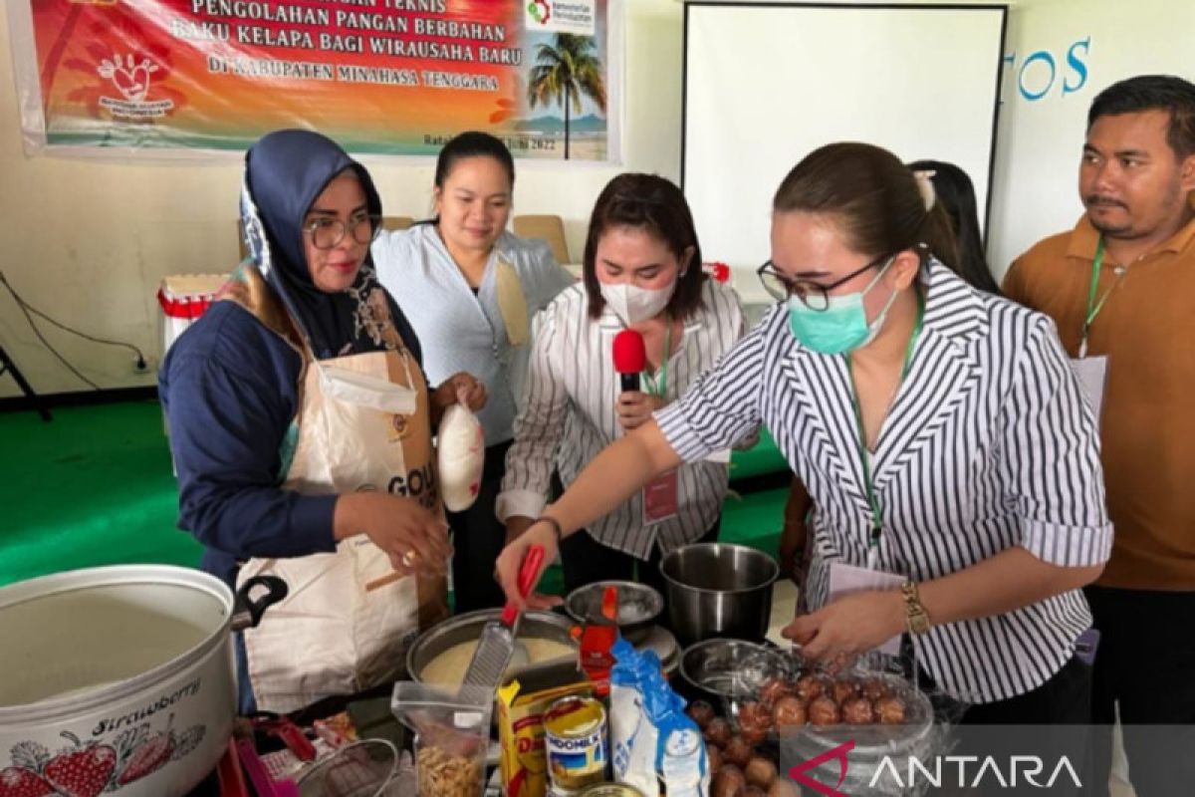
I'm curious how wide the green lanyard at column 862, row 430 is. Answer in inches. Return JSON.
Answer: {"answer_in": 0.7}
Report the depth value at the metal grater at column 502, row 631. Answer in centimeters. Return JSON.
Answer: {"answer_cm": 158.3}
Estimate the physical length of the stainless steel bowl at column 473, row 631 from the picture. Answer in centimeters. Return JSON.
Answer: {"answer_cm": 23.4}
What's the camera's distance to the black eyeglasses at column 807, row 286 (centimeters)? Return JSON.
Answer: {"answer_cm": 162.7}
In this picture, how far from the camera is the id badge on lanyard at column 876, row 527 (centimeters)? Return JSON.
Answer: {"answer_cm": 170.7}
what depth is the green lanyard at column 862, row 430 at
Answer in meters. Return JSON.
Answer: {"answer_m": 1.701}
